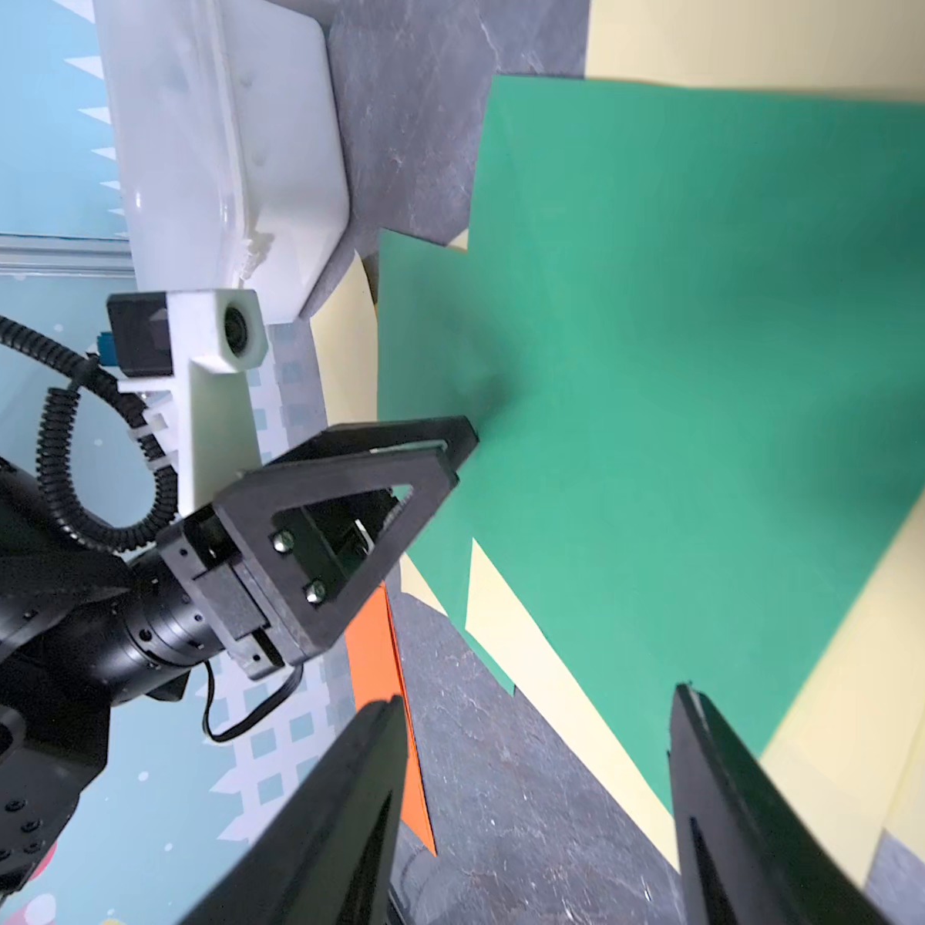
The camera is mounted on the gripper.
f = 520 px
On the wrist cam picture, the white plastic box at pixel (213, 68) is away from where the fingers aim, vertically, by 5.5in up.
Seen from the wrist camera, the yellow paper at pixel (502, 624) is offset from the fingertips by 0.6in to the left.
The off-center distance of the white plastic box from the gripper centerline is 7.7in to the left.
The distance from the fingertips to the green paper at pixel (718, 325) is 4.1in.
